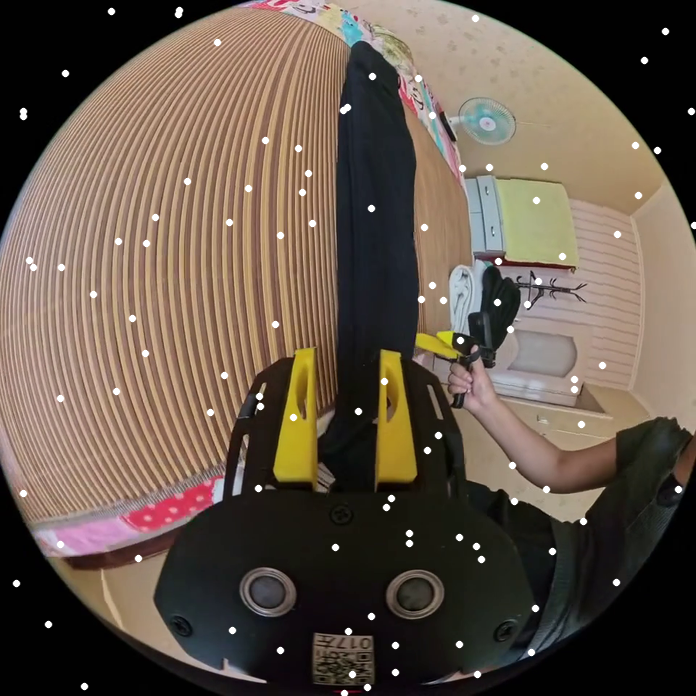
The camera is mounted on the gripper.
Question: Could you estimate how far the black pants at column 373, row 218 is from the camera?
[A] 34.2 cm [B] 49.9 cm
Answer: A

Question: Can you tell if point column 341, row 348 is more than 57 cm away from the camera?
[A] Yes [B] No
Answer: B

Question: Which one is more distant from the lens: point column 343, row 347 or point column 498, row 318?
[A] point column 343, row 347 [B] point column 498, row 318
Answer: B

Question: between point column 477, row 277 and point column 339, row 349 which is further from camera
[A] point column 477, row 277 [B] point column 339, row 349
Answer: A

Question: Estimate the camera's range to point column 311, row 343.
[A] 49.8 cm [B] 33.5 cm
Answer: B

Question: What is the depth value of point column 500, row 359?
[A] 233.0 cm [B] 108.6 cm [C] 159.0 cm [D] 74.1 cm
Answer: A

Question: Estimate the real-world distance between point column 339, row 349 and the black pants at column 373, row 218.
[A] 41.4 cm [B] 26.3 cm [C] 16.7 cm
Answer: B

